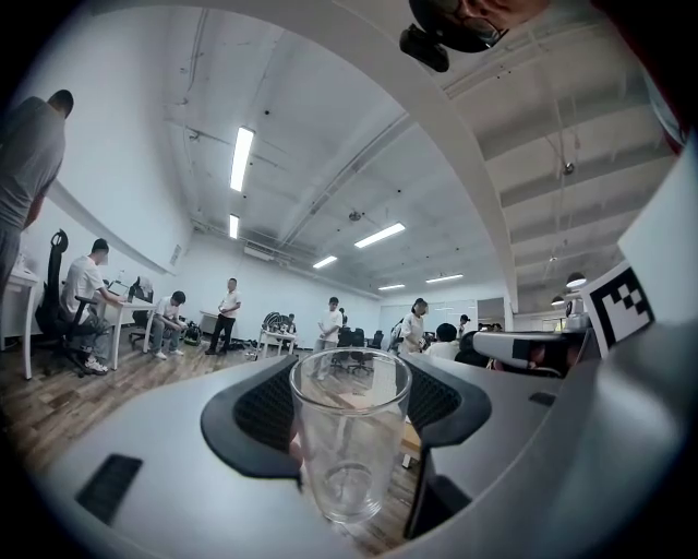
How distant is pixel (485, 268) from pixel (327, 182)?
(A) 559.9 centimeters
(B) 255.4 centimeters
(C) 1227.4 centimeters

A

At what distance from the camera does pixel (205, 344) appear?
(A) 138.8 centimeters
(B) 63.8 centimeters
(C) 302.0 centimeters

C

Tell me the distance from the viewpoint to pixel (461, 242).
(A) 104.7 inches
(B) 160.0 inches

B

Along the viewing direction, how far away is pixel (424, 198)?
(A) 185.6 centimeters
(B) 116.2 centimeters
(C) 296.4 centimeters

C

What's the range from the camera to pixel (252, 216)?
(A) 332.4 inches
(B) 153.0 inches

B

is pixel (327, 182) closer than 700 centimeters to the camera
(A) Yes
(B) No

A

